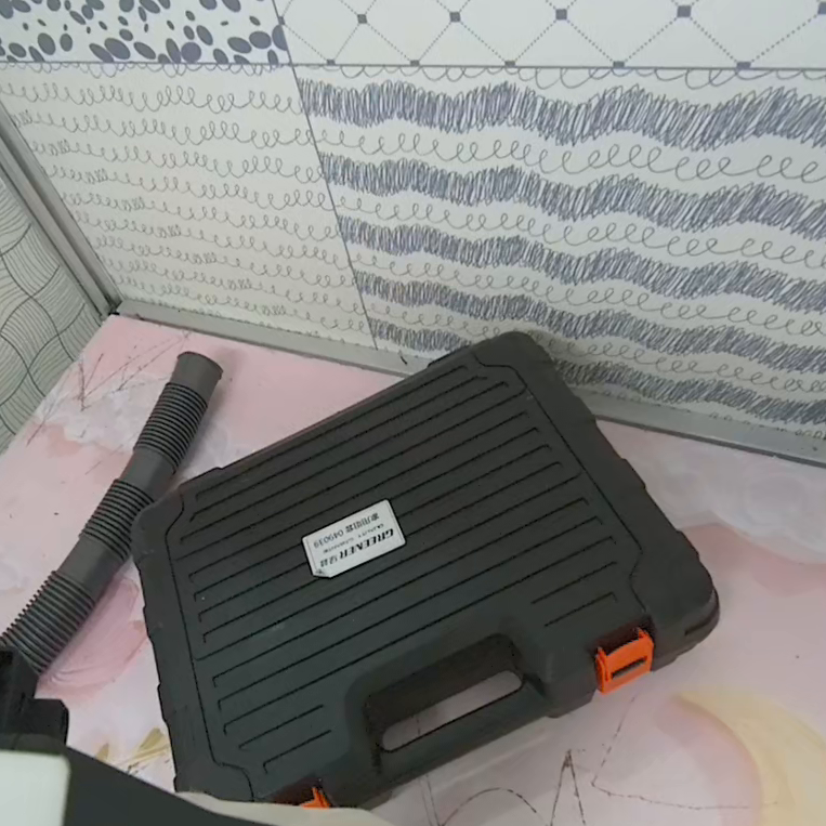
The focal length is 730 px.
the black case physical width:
35.9 cm
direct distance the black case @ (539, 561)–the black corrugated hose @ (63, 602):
40.1 cm
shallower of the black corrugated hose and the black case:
the black case
